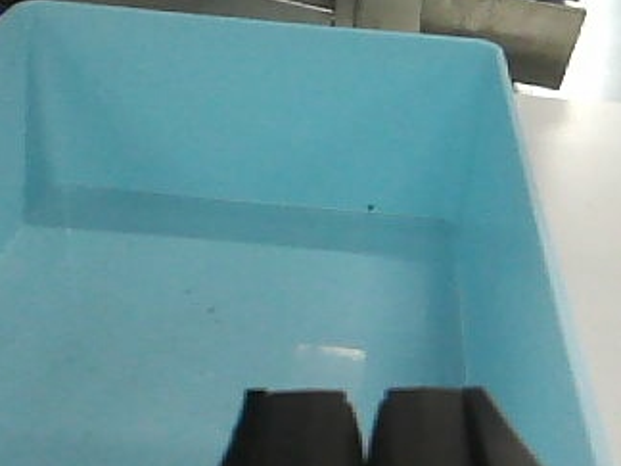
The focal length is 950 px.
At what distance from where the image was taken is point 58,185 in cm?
52.7

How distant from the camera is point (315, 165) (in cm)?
51.7

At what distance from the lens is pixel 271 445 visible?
0.097 metres

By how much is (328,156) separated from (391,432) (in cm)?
41.9

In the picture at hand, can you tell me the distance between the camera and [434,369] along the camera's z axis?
1.382 feet

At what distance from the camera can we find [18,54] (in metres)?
0.484

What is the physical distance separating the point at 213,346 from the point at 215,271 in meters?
0.059

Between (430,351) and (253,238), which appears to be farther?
(253,238)

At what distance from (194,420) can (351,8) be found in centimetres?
40.2

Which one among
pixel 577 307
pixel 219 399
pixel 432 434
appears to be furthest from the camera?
pixel 577 307

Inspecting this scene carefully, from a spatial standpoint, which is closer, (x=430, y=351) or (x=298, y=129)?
(x=430, y=351)

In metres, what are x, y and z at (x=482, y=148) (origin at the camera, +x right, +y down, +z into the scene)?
(0.085, -0.042, 0.463)

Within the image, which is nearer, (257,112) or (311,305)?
(311,305)

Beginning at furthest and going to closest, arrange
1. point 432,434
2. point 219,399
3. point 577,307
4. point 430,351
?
point 577,307 → point 430,351 → point 219,399 → point 432,434

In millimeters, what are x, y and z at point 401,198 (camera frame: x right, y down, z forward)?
(51, -19, 522)

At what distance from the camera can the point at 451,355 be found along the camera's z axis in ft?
1.410

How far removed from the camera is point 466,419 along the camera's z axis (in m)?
0.105

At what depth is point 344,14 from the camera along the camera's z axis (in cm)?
70.0

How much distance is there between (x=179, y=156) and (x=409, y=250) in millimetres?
137

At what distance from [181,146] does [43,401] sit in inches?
7.01

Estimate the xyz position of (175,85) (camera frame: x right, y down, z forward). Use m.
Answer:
(-0.072, -0.079, 0.504)

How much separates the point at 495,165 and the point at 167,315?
166mm

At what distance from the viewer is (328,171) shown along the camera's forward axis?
518mm
